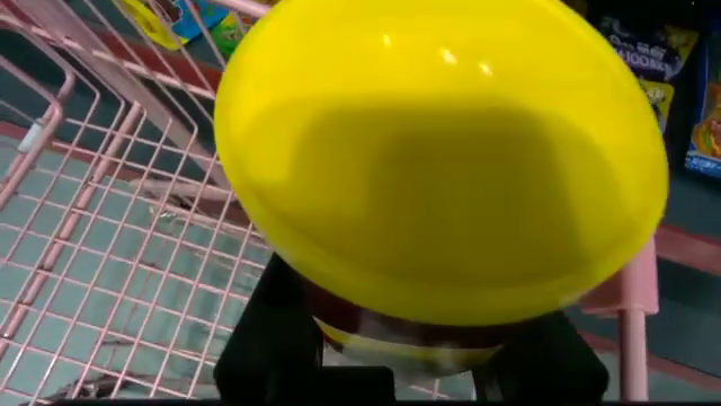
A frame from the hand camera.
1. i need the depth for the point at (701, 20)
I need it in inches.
18.7 in
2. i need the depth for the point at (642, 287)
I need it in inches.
6.7 in
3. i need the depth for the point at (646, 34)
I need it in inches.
18.7 in
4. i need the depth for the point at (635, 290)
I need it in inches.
6.6 in
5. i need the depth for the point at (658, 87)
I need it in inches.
17.9 in
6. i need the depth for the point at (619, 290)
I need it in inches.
6.7 in
